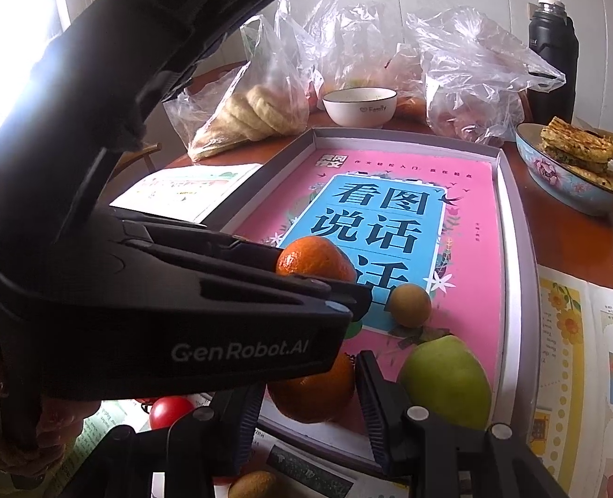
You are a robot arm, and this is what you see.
Okay, the point at [449, 192] versus the point at [489, 228]: which one's closer to the camera?
=> It's the point at [489, 228].
Please determine how far apart the point at [536, 163] and the point at [449, 192] are. In millimeters, please.
=> About 125mm.
Would you say the point at [222, 289] or the point at [350, 327] is farther from the camera?
=> I think the point at [350, 327].
What's the depth to the point at [536, 163] in millimeters?
=> Close to 228mm.
Range to the point at [299, 200] in millimeters?
=> That's 267mm.
Please tell me the depth of the point at [341, 325] as seen from the camera. In millimeters, please.
=> 71mm.
